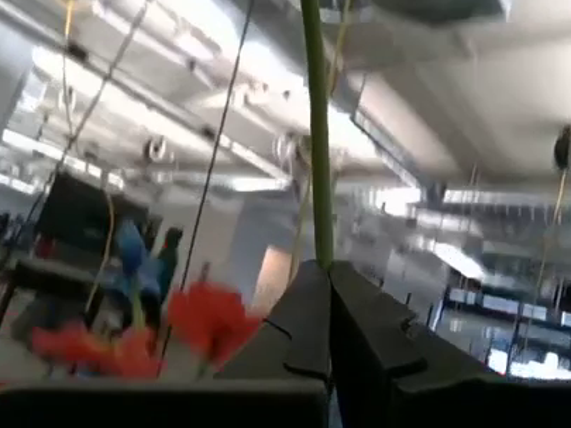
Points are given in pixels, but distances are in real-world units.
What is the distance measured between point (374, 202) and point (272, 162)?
1.318 m

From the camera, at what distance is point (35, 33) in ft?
11.772

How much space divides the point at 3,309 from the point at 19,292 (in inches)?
16.55

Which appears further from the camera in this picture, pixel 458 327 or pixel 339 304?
pixel 458 327

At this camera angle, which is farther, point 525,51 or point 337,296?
point 525,51

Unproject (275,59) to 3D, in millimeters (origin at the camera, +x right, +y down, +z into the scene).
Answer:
(-73, -1145, 3386)

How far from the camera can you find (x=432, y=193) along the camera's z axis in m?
4.842

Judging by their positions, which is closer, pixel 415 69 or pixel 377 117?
pixel 415 69

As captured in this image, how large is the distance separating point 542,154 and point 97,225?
3663 mm

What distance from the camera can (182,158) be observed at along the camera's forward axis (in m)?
5.247

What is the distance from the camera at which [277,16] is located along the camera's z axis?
3164 mm

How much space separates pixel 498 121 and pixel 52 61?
12.605 ft

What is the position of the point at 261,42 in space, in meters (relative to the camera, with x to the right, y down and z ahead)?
(-0.169, -1.210, 3.219)

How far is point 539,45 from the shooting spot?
2863mm

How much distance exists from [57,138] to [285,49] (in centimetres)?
258.9

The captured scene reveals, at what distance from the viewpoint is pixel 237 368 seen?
6.1 centimetres

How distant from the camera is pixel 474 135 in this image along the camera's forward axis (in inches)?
161.17

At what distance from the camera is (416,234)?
17.312 ft

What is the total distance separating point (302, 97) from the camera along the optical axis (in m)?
3.841

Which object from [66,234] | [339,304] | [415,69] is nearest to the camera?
[339,304]

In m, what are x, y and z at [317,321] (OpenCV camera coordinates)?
(0.005, 0.018, 0.075)

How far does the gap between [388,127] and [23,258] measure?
3309 mm

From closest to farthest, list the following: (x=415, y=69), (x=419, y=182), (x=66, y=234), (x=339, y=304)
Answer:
(x=339, y=304)
(x=66, y=234)
(x=415, y=69)
(x=419, y=182)
